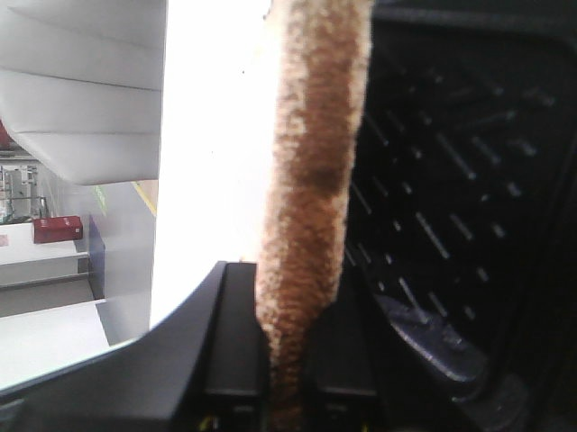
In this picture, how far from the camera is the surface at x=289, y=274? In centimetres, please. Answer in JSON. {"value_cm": 8.4}
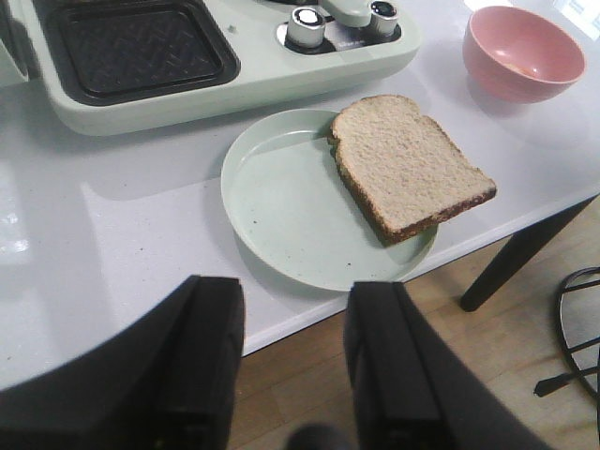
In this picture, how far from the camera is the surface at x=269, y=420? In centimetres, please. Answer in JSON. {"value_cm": 104.7}
